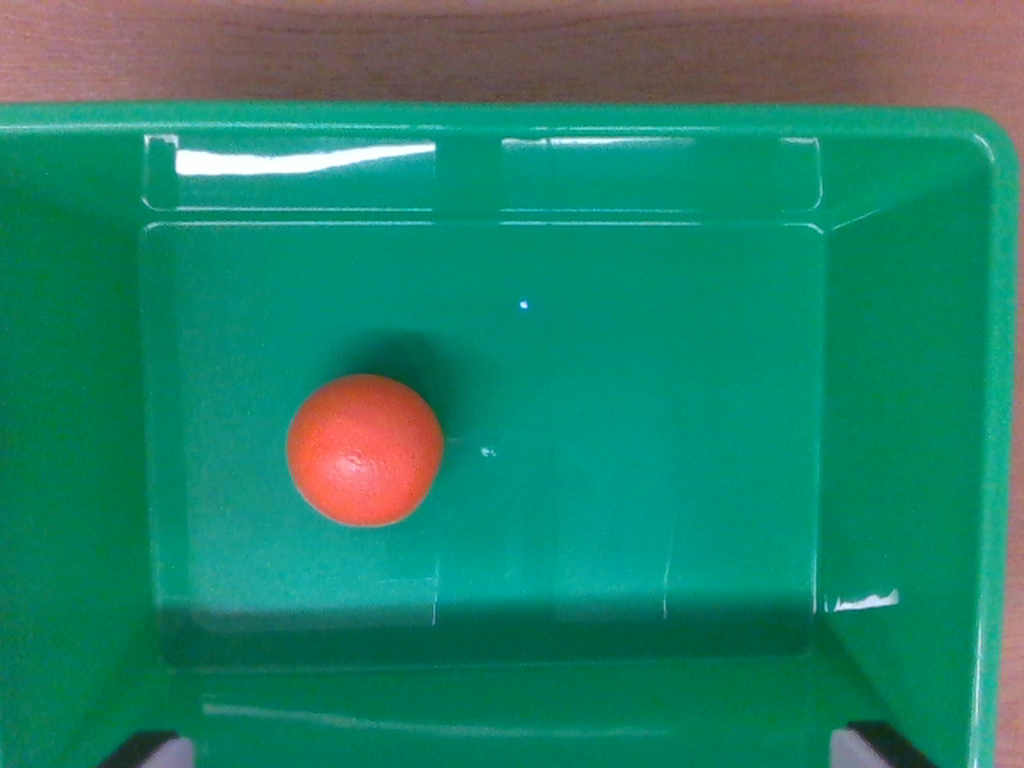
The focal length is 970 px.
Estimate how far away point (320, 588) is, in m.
0.51
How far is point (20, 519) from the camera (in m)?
0.40
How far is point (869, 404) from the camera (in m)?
0.47
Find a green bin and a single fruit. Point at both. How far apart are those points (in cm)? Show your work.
Green bin: at (896, 320), depth ≈ 44.1 cm
Single fruit: at (365, 450), depth ≈ 43.7 cm
Gap in the image plane ≈ 24.5 cm
Depth gap = 44.1 - 43.7 = 0.4 cm
Distance = sqrt(gap in the image plane^2 + depth gap^2) = sqrt(24.5^2 + 0.4^2) = 24.5 cm
